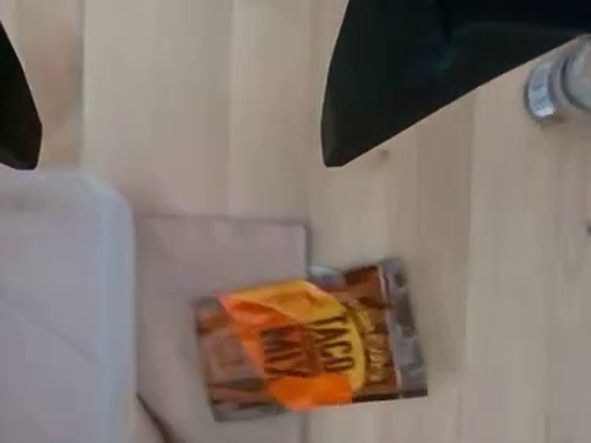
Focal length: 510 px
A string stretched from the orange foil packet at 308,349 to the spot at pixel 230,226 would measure 8.5 cm.
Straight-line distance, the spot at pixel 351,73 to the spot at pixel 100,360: 27.8 cm.
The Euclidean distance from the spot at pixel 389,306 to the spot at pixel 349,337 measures 2.8 cm.
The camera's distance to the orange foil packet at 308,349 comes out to 29.4 cm.
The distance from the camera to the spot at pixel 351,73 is 8.7 cm.
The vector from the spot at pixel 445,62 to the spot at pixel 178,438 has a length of 30.0 cm.
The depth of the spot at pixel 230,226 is 30.4 cm.
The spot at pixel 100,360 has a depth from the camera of 30.4 cm.
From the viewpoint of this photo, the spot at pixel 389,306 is 30.0 cm away.
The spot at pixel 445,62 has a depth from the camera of 6.5 cm.
